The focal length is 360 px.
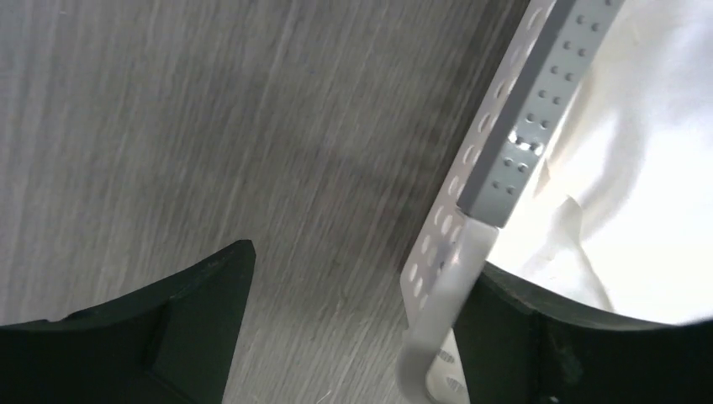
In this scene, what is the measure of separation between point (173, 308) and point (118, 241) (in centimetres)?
12.7

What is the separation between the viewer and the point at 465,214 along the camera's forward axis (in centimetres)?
10.5

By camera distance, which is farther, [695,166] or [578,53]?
[695,166]

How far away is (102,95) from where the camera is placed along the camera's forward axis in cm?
16.8

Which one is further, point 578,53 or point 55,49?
point 55,49

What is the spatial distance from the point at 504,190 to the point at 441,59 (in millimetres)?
92

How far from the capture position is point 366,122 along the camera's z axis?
0.174 meters

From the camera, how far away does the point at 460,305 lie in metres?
0.110

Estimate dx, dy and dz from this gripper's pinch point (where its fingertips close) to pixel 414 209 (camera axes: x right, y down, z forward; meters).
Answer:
(0.035, -0.016, 0.036)

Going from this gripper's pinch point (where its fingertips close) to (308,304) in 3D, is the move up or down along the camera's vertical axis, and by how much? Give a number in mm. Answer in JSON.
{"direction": "down", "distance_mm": 35}

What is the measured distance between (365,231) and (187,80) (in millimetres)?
111

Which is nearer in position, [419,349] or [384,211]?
[419,349]

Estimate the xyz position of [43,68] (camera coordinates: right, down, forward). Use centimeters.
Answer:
(-14.1, -6.3, 16.4)

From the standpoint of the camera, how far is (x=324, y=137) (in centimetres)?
17.5

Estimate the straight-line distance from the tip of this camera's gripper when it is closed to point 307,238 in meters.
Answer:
0.043

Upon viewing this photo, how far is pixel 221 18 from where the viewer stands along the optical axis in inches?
6.35

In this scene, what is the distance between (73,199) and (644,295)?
0.299 m

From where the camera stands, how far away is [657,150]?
0.170m

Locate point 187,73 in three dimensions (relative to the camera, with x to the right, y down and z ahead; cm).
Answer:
(-7.6, -6.1, 16.7)

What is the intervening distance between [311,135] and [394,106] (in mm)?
42

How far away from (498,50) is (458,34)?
20mm

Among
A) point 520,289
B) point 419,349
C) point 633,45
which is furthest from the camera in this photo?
point 633,45

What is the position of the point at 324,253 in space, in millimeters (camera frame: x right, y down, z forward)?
(-15, 25, 190)

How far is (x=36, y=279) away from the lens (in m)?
0.189

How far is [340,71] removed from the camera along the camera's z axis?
16.8 centimetres

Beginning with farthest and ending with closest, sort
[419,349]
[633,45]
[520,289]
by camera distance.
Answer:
[633,45]
[419,349]
[520,289]

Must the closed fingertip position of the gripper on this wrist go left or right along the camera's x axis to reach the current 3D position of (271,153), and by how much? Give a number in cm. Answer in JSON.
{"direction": "left", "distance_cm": 3.6}
